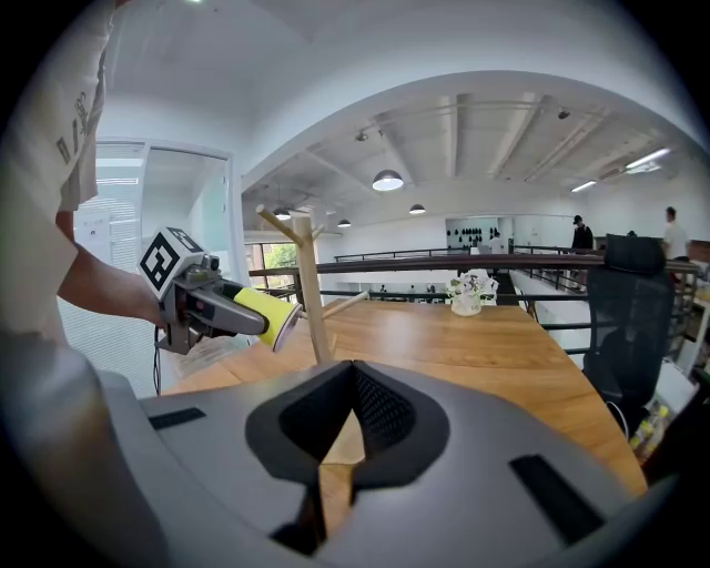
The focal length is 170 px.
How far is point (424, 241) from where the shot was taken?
6.788 meters

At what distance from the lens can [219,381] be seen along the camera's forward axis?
337 millimetres

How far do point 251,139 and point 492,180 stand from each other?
24.935 ft

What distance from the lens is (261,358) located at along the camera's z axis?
18.06 inches

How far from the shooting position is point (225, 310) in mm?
154

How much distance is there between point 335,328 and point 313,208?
5101mm

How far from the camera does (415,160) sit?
4.363 meters

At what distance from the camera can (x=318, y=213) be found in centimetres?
513.2

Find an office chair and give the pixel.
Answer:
(629, 322)

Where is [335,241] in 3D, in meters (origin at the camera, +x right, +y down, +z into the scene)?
(-1.150, -1.966, 8.386)

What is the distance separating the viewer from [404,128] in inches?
115.39

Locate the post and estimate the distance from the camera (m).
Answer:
(311, 291), 0.197 m

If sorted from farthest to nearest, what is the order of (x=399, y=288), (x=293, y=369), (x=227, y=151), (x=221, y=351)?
1. (x=399, y=288)
2. (x=221, y=351)
3. (x=227, y=151)
4. (x=293, y=369)

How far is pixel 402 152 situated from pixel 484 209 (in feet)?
12.985

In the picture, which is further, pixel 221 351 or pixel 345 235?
pixel 345 235

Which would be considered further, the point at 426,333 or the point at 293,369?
the point at 426,333

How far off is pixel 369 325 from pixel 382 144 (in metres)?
4.578

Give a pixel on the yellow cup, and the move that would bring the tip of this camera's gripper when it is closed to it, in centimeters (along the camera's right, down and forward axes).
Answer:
(276, 315), offset (-9.1, -0.9, 8.1)

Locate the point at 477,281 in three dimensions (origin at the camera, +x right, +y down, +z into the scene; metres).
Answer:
(0.473, 0.007, 0.578)

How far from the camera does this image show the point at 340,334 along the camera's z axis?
1.986 feet
